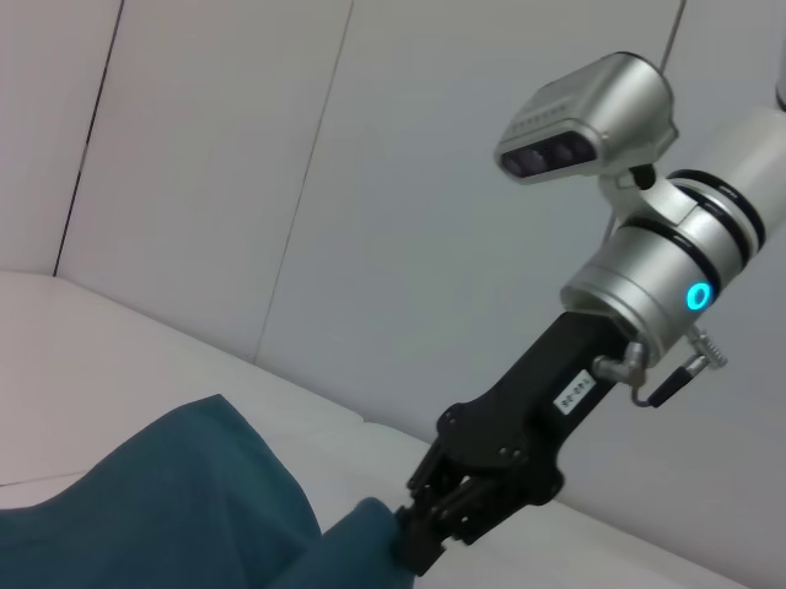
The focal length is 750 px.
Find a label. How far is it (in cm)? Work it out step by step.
Pixel: (582, 383)
Opposite edges: (560, 408), (590, 374)
Size in pixels = √((590 - 560)² + (408 - 374)²) = 45 px
Actual size ≈ 2.4 cm
Distance from the camera = focal length × actual size / size in pixels = 750 × 2.4 / 45 = 40.0 cm
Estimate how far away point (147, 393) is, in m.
0.731
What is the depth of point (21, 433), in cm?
55.7
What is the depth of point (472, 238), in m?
0.828
